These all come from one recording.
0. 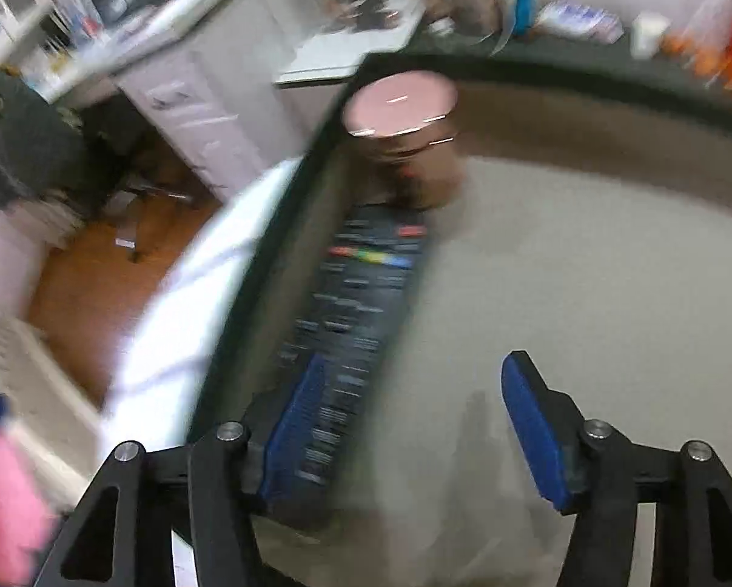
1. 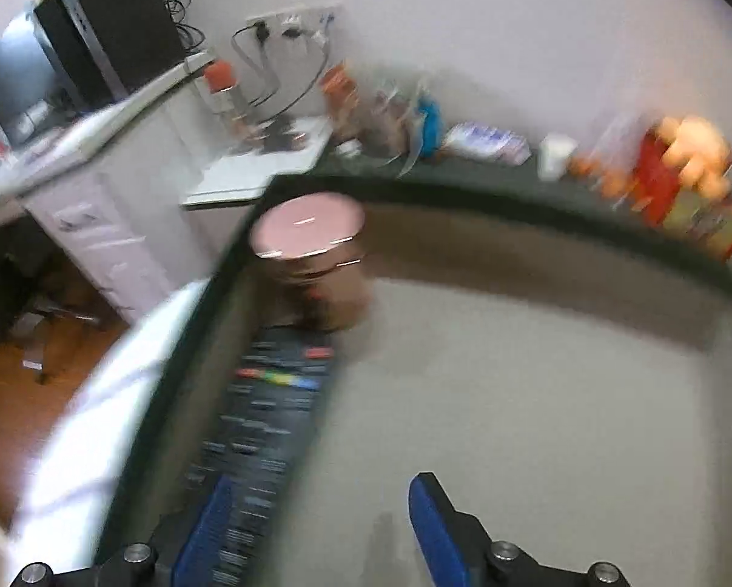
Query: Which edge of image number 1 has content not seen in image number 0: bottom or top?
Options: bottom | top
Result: top
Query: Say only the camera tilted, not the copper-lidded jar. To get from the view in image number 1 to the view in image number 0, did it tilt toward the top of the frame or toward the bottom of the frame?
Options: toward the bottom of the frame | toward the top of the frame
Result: toward the bottom of the frame
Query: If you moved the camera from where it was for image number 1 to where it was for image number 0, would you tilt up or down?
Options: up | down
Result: down
